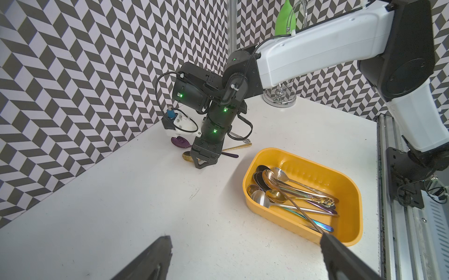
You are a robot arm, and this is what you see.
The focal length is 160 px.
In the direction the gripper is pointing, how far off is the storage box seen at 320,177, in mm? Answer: 261 mm
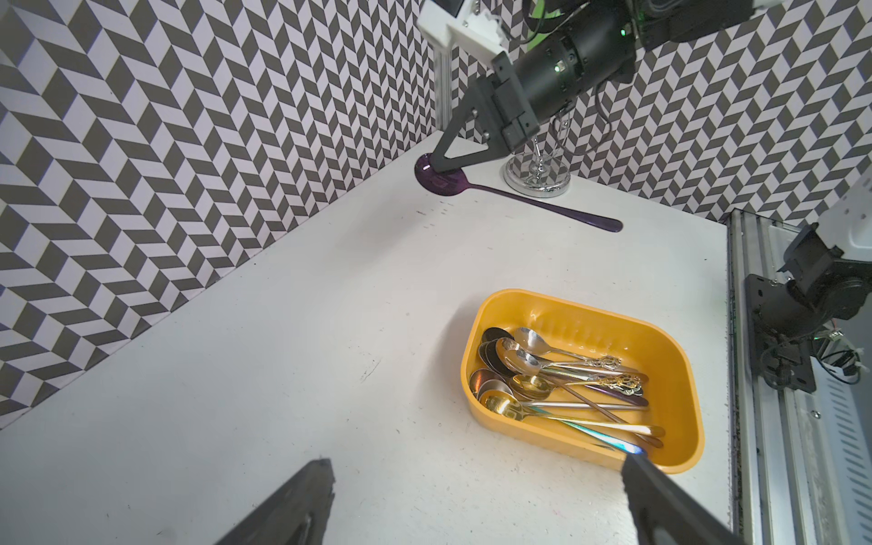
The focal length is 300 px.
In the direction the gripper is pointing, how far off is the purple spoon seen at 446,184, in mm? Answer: 270 mm
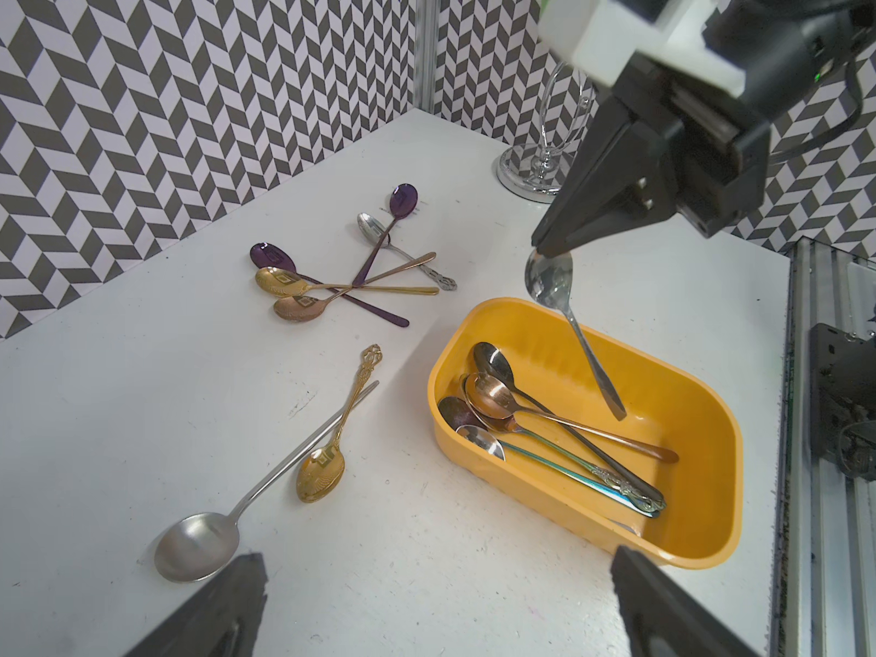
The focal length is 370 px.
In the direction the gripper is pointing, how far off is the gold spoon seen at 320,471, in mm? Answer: 166 mm
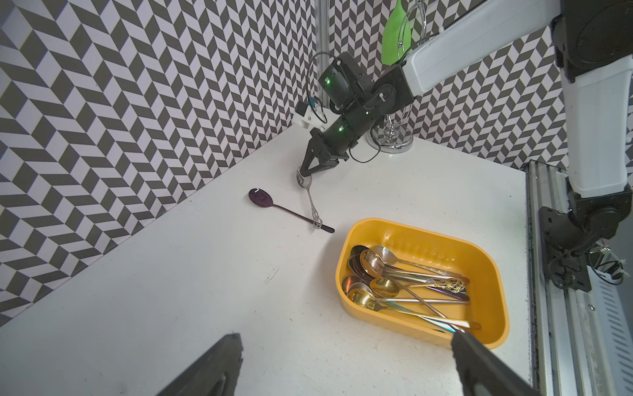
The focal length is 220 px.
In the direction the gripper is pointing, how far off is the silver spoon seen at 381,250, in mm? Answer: 271 mm
